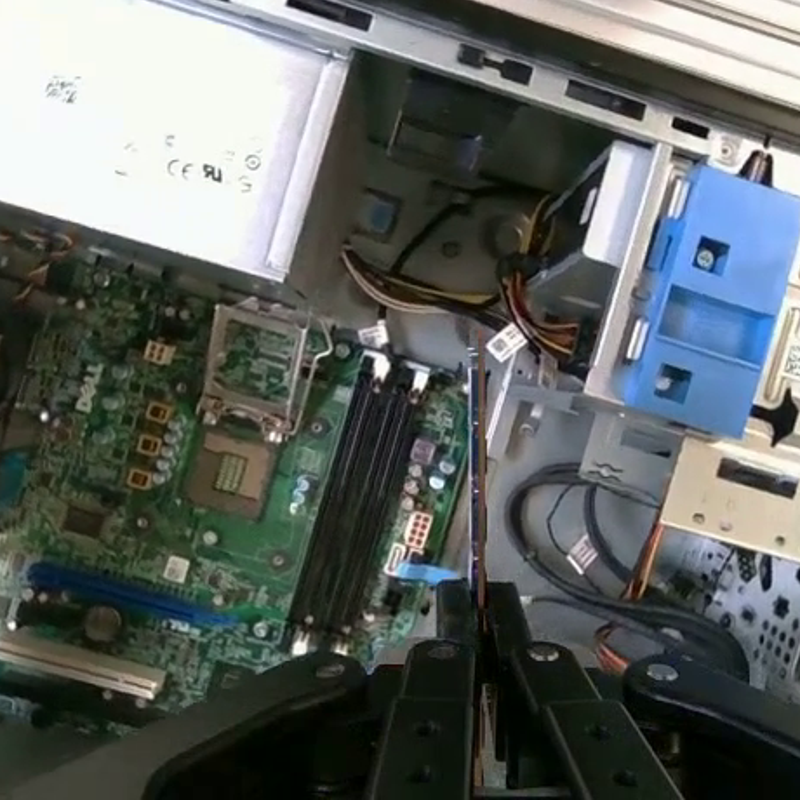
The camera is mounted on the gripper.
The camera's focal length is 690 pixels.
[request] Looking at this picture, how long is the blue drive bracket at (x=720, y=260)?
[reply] Roughly 0.081 meters at its longest.
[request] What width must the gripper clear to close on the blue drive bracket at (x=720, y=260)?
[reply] Just about 0.044 meters.
